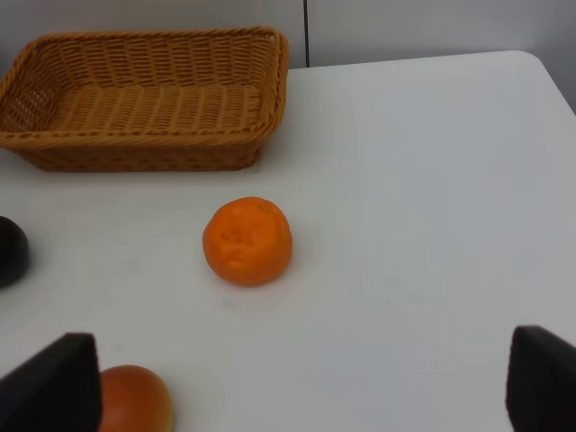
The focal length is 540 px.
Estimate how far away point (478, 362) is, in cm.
38.9
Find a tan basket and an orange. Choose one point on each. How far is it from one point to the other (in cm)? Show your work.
Tan basket: pixel (127, 101), depth ≈ 64.9 cm
Orange: pixel (247, 238), depth ≈ 42.0 cm
Gap in the image plane ≈ 22.2 cm
Depth gap = 64.9 − 42.0 = 22.9 cm
Total distance = √(gap in the image plane² + depth gap²) = √(22.2² + 22.9²) = 31.9 cm
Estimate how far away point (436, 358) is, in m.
0.39
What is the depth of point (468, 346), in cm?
39.8
